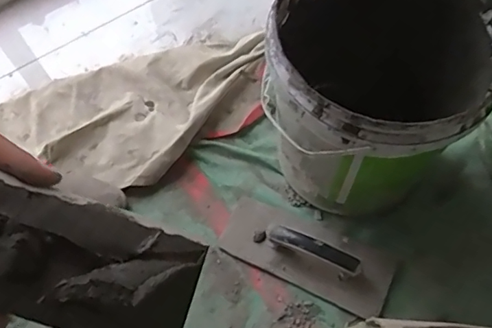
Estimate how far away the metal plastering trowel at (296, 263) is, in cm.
85.7
